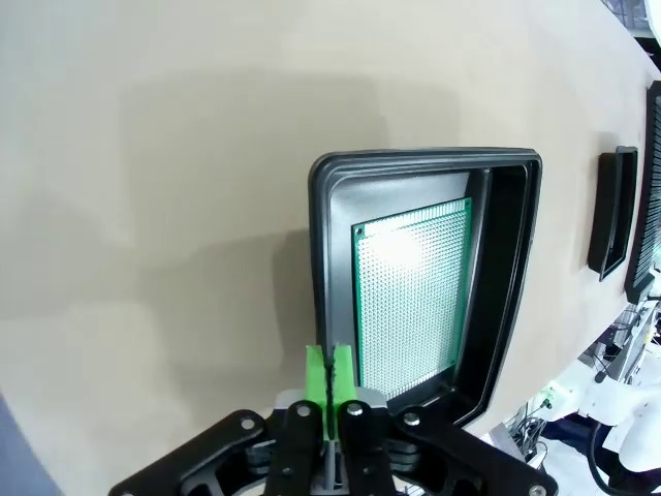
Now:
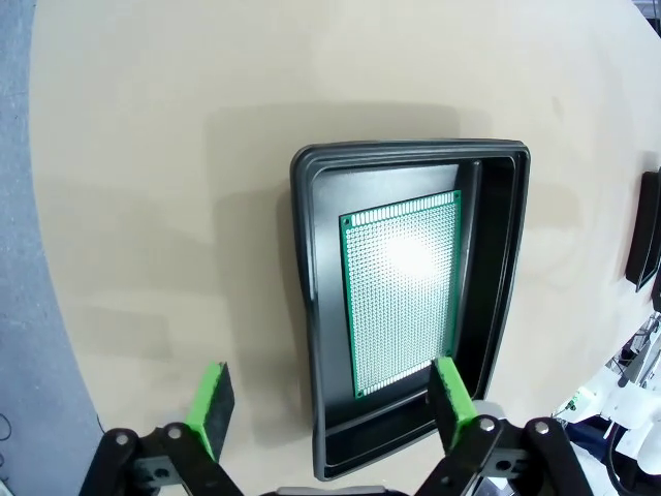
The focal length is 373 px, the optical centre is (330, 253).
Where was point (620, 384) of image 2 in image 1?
[597, 380]
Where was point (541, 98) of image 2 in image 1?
[454, 69]
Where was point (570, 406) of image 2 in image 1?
[546, 404]
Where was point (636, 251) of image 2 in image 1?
[598, 238]
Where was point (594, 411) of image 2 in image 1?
[571, 409]
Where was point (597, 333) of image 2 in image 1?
[560, 325]
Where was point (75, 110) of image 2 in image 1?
out of view
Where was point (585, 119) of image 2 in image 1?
[516, 93]
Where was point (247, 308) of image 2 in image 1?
[122, 288]
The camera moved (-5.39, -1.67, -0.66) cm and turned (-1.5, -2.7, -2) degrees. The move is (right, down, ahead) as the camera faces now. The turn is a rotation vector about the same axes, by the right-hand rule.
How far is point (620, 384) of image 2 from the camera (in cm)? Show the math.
Match in image 1: (597, 380)
Lens distortion: too large to triangulate
Estimated depth ≈ 69.4 cm
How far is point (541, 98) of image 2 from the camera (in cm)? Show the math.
Match in image 1: (454, 69)
Lens distortion: too large to triangulate
Estimated depth ≈ 22.6 cm
